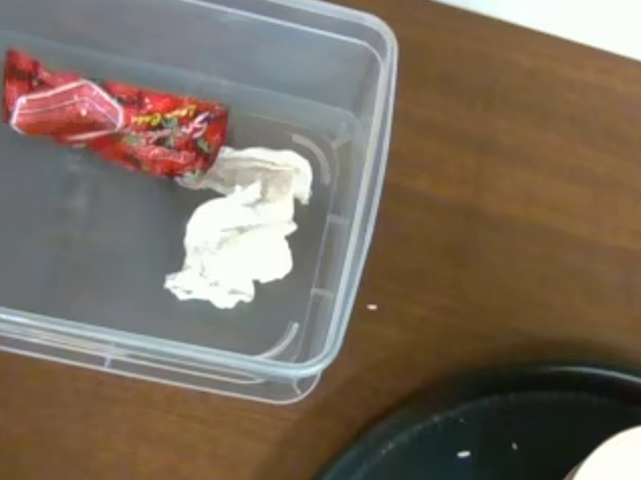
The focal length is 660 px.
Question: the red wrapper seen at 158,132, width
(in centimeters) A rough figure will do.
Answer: Approximately 5 cm.

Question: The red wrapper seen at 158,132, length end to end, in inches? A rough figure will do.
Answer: Roughly 5 in.

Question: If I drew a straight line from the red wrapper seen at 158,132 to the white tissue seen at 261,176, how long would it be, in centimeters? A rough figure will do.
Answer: The distance is about 7 cm.

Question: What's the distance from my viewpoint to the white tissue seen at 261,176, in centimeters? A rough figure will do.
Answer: It's about 37 cm away.

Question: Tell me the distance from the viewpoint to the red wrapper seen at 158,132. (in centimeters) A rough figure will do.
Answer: Roughly 38 cm.

